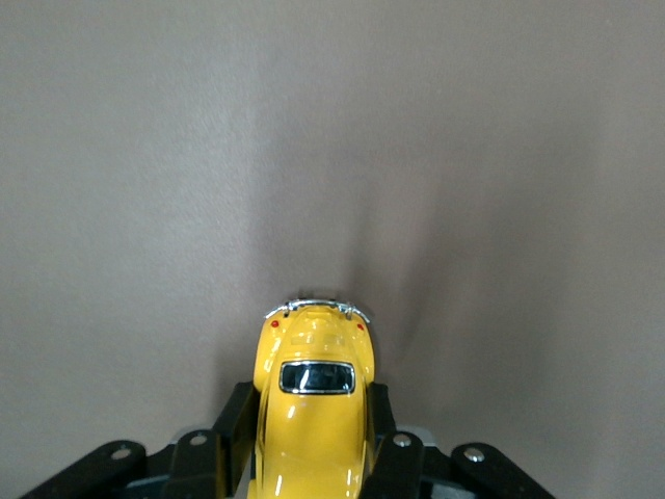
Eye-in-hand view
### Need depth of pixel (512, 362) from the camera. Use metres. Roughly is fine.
about 0.17 m

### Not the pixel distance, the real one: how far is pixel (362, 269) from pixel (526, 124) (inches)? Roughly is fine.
about 3 in

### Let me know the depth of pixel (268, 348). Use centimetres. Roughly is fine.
about 15 cm

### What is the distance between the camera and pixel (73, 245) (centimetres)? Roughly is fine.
about 16 cm

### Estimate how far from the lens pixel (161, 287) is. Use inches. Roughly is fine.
about 6 in

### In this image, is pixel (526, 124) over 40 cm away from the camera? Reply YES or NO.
NO

